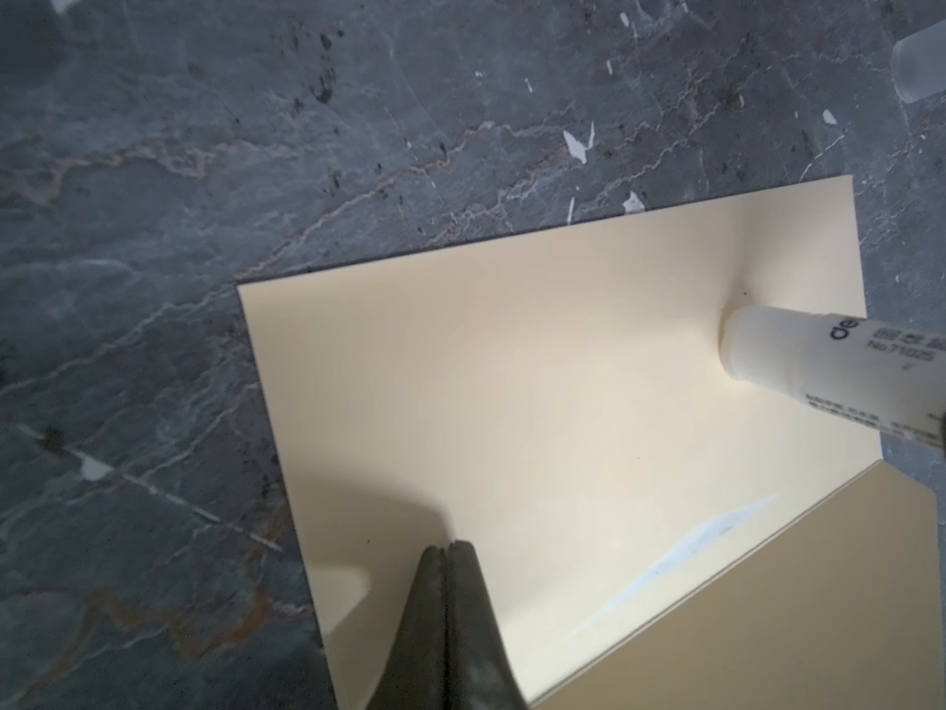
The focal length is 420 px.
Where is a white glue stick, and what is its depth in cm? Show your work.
Position in the image: (886, 376)
Edges: (874, 427), (891, 324)
Span in pixels = √((891 − 874)² + (427 − 324)²) = 104 px
Real span ≈ 2.4 cm
Depth = focal length × real span ÷ span in pixels = 420 × 2.4 ÷ 104 = 9.7 cm
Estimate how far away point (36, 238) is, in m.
0.071
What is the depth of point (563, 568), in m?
0.111
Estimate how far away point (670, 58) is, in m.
0.130
